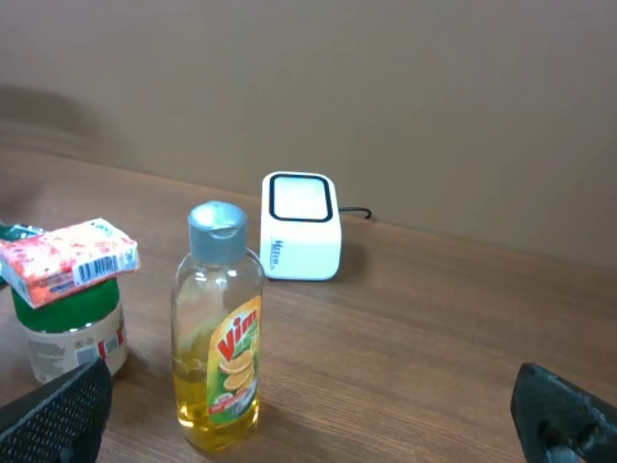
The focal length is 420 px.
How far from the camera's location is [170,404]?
30.7cm

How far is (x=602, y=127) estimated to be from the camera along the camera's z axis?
0.500m

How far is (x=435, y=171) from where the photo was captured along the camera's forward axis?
1.918 feet

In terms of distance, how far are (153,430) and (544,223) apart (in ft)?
1.757

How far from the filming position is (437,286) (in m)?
0.486

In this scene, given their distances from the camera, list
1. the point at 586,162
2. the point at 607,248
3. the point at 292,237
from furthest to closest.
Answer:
the point at 607,248 → the point at 586,162 → the point at 292,237

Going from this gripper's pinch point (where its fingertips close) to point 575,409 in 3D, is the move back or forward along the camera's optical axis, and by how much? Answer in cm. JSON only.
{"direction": "back", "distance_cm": 2.2}

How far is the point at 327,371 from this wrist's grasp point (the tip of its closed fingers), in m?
0.269

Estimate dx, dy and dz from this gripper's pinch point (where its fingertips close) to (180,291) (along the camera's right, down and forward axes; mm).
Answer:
(-71, -2, 136)

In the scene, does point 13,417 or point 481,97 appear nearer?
point 13,417

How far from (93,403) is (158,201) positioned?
1.918ft

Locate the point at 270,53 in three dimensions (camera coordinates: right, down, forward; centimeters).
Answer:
(-5.3, -25.1, 58.7)

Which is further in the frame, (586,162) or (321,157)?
(321,157)

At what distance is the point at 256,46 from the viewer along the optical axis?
23.23 inches

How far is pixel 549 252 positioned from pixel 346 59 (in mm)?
390

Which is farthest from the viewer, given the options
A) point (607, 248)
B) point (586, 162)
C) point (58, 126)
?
point (58, 126)

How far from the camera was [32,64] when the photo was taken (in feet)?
2.370

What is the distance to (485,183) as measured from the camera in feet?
1.870

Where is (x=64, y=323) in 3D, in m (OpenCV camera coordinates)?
(-0.162, 0.061, 0.278)

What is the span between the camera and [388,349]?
1.253 ft

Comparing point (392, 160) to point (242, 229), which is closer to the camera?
point (242, 229)

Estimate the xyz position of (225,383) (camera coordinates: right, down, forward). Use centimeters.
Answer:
(-5.0, 9.2, 25.2)

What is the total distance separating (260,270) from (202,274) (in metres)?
0.037

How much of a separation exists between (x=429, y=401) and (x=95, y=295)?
264mm

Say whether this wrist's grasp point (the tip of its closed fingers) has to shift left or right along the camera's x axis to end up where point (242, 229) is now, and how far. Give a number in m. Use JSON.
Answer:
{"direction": "left", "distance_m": 0.036}

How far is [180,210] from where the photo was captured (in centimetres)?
61.5

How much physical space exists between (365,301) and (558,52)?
0.371 metres
